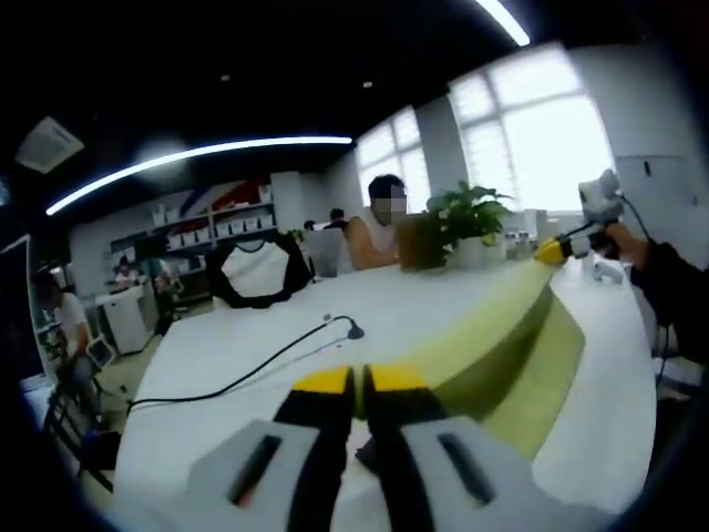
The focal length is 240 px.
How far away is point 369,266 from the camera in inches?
47.99

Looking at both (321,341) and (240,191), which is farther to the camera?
(240,191)

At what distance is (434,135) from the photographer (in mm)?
2611

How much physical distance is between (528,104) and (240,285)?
9.421 feet

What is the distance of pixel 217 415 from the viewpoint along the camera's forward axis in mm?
250

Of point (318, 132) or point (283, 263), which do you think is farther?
point (318, 132)

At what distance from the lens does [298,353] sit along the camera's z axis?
44.9 cm

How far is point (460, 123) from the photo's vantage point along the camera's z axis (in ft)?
7.445

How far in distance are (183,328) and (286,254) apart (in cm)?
58.9

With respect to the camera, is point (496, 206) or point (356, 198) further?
point (356, 198)

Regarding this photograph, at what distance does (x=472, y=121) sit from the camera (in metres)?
2.127

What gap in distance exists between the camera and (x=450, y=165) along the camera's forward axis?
257.6 centimetres

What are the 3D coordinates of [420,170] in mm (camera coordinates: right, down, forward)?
(845, -1319, 3051)

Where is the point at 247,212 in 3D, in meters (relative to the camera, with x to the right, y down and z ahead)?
(-2.420, -1.070, 4.430)

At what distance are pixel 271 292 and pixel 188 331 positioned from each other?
0.424m

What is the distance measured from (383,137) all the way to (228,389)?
4.007m

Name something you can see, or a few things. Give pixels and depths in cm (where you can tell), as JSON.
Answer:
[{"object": "yellow-green garment", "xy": [504, 338]}, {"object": "white table", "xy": [244, 344], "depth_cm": 50.7}]

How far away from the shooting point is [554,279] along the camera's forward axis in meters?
0.550
